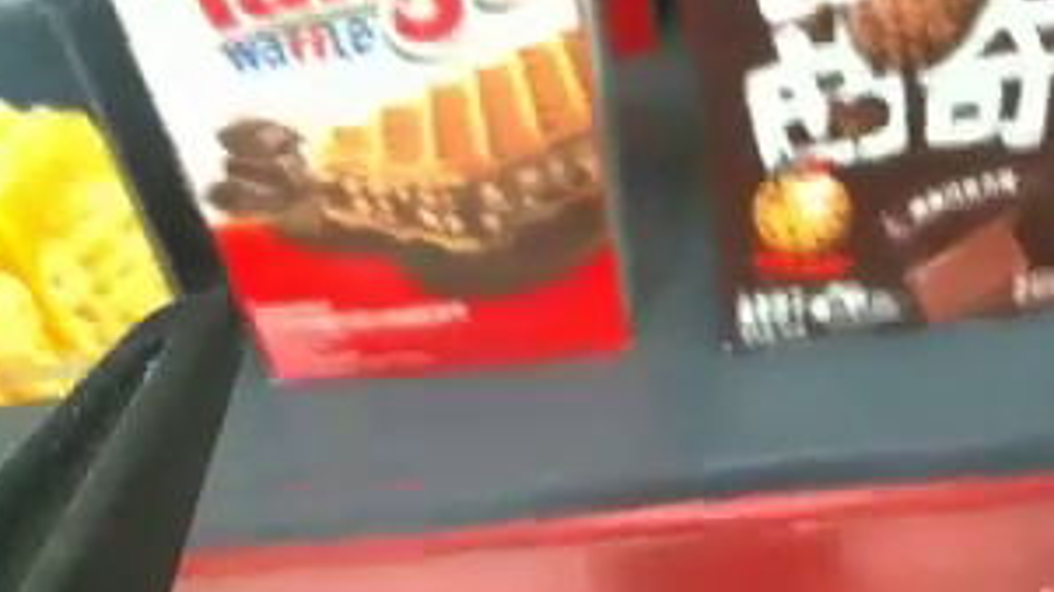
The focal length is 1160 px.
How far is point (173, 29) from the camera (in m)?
0.252
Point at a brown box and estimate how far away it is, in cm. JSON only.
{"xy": [912, 47], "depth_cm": 24.4}
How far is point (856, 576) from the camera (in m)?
0.256
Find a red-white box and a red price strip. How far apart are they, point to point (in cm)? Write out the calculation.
Red-white box: at (390, 61), depth: about 25.4 cm
Red price strip: at (628, 586), depth: about 26.2 cm
Offset across the image: about 12.8 cm
Depth offset = 26.2 - 25.4 = 0.8 cm
Total distance = sqrt(offset across the image^2 + depth offset^2) = sqrt(12.8^2 + 0.8^2) = 12.8 cm
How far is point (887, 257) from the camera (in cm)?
27.7
